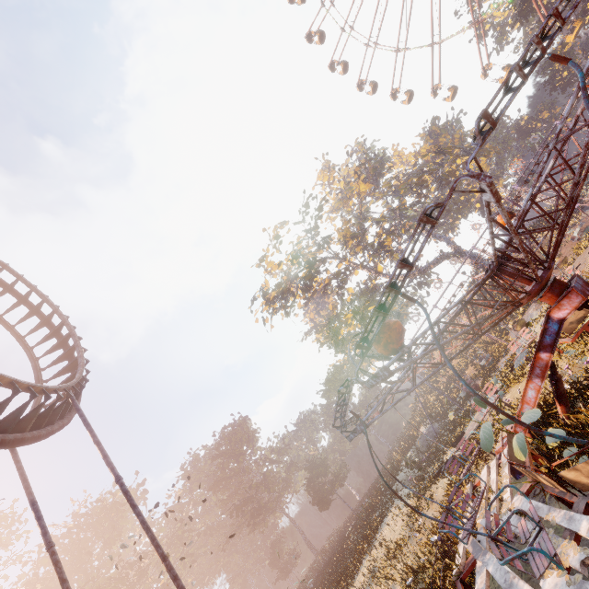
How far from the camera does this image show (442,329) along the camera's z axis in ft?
20.5

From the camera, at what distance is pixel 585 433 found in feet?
20.0

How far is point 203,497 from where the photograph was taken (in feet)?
216

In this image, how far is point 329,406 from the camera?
59.9 meters

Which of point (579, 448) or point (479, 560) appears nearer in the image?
point (479, 560)

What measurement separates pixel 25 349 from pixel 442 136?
6713 cm

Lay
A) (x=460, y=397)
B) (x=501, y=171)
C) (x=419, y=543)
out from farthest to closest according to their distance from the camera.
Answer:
(x=501, y=171) → (x=460, y=397) → (x=419, y=543)

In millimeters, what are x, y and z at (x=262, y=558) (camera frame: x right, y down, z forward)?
(-6449, 53551, 59812)

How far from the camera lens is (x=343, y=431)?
18.6ft

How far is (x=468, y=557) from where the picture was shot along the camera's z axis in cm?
677

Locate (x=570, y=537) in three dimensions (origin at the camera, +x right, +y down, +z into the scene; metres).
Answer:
(3.79, 3.35, 4.05)

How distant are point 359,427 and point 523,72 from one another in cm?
559

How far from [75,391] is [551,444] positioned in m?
14.1

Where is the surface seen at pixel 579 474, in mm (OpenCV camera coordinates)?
(4001, 2527, 4137)

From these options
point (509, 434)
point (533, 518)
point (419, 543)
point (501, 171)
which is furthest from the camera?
point (501, 171)

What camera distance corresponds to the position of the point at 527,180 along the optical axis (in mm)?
9375

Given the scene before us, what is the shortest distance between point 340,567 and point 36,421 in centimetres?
2234

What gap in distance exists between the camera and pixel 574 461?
5617 mm

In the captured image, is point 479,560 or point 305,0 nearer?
point 479,560

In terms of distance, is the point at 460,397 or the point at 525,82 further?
the point at 460,397

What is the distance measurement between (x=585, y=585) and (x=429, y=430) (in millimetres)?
28216

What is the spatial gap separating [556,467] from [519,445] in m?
2.39

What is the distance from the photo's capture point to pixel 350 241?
38.6m
